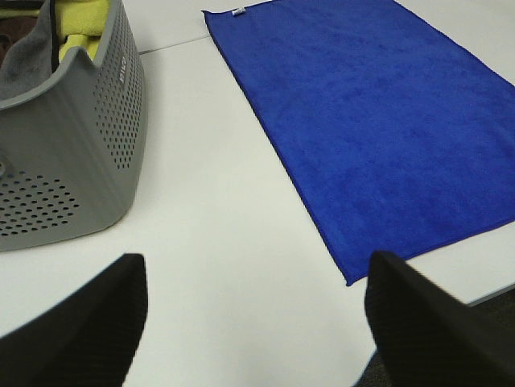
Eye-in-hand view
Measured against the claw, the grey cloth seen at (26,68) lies left.
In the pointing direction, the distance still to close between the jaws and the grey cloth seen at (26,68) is 0.37 m.
